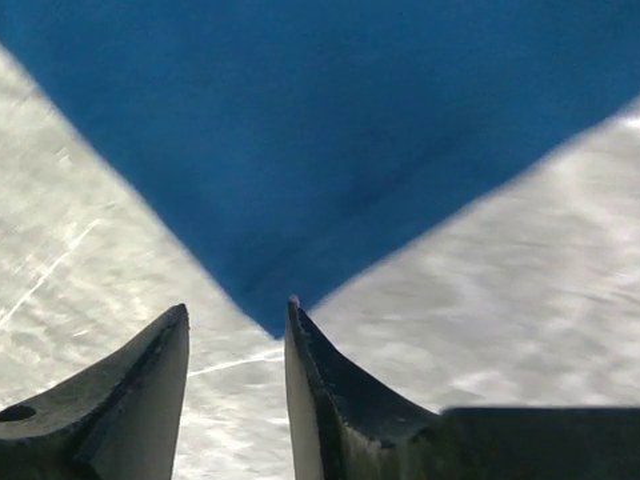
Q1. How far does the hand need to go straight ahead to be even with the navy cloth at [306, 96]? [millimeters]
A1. 48

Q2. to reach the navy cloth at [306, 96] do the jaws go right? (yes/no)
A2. Yes.

